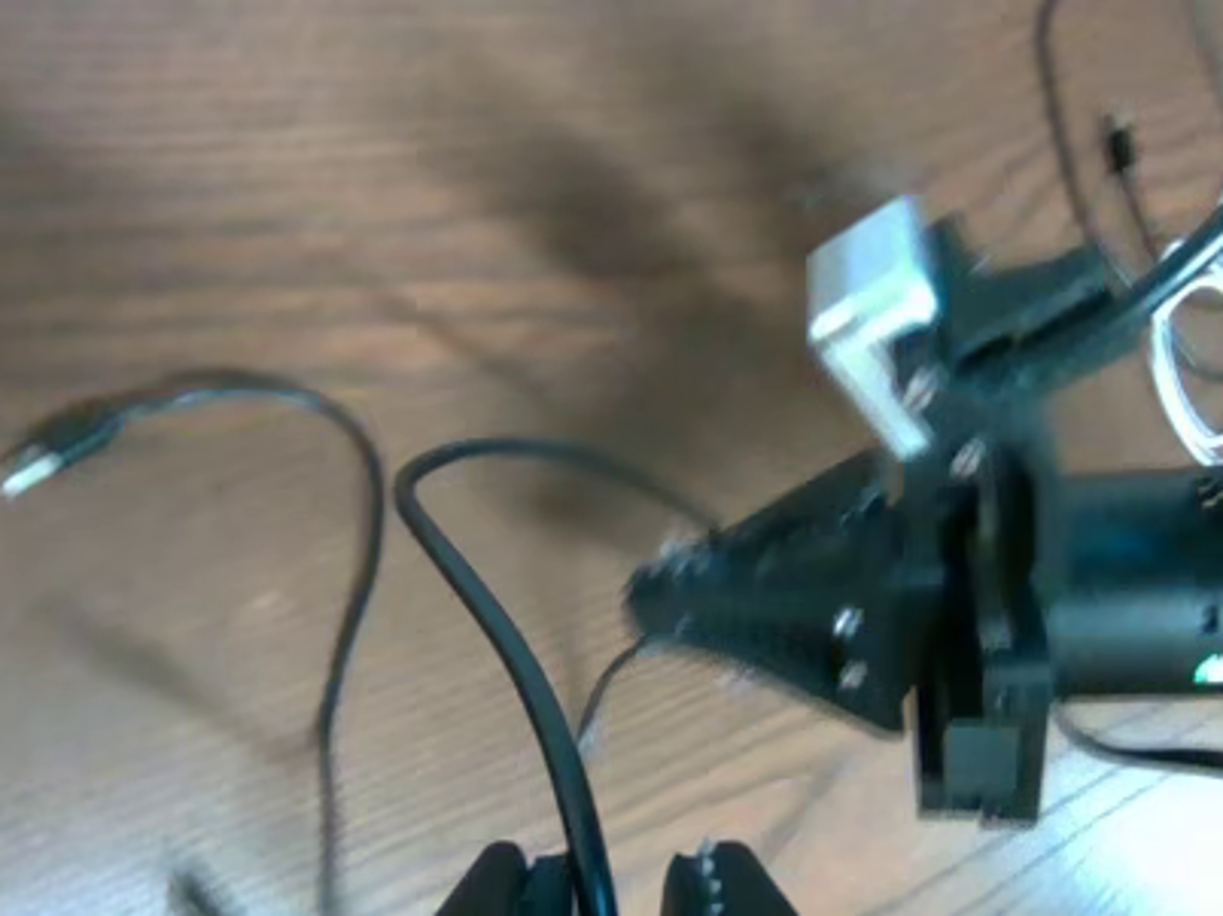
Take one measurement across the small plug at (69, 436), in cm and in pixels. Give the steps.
Real span ≈ 3.3 cm
Endpoints: (2, 474), (116, 410)
Span in pixels = √((116 − 2)² + (474 − 410)²) = 131 px
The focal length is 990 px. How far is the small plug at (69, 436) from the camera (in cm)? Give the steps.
Distance from the camera = focal length × real span ÷ span in pixels = 990 × 3.3 ÷ 131 = 24.9 cm
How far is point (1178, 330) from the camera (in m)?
0.560
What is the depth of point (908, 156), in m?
0.466
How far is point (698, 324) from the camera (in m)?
0.385
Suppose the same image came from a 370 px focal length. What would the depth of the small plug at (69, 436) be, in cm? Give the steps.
Distance from the camera = focal length × real span ÷ span in pixels = 370 × 3.3 ÷ 131 = 9.3 cm
